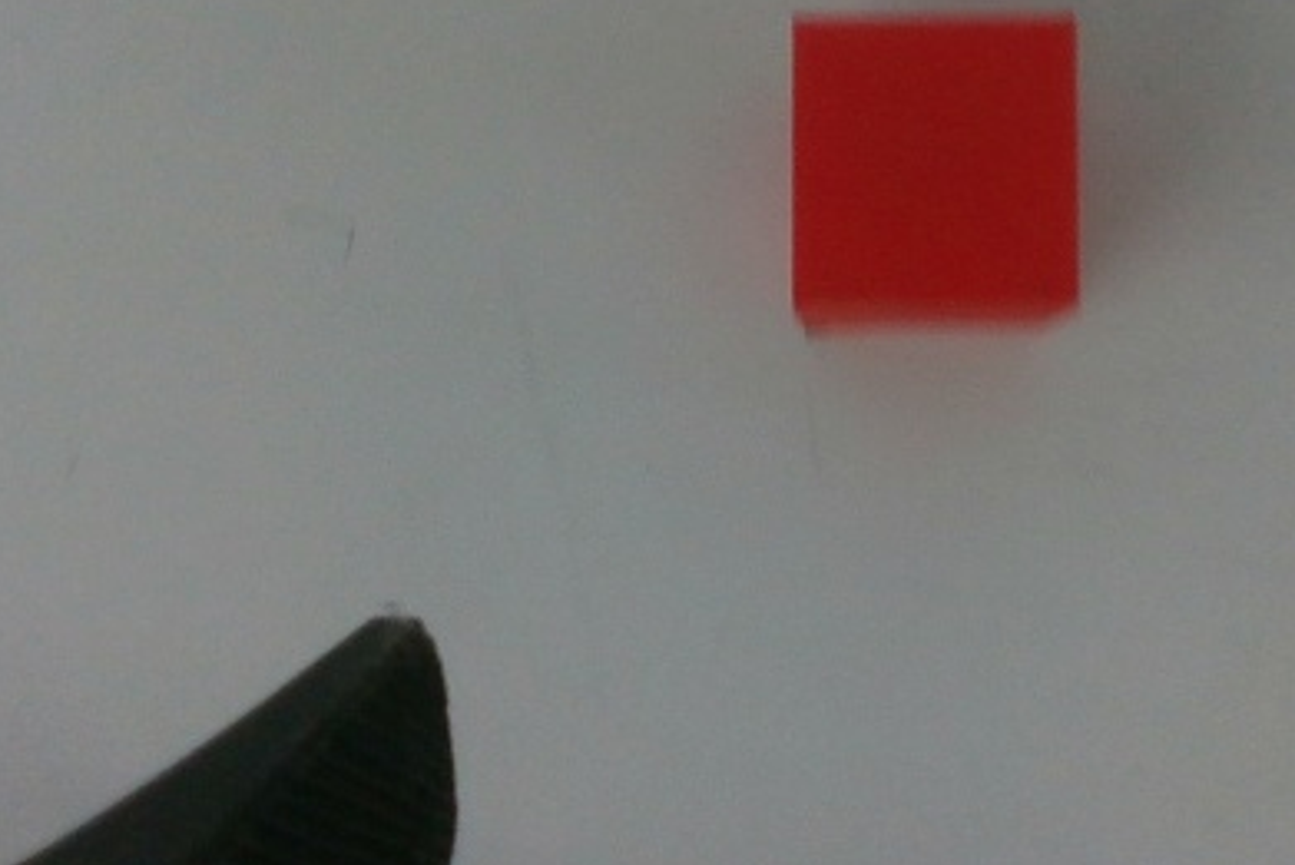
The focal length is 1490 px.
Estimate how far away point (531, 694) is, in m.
0.30
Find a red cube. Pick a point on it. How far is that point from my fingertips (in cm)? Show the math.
Where the fingertips would meet: at (891, 753), depth ≈ 11.9 cm
Red cube: at (935, 97), depth ≈ 25.3 cm
Ahead = object depth − fingertip depth = 25.3 − 11.9 = 13.4 cm
Right of the fingertips ≈ 1.6 cm
Down from the fingertips ≈ -7.5 cm
Distance = √(ahead² + right² + down²) = √(13.4² + 1.6² + (-7.5)²) = 15.4 cm
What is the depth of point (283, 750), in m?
0.09
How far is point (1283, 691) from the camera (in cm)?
29.8
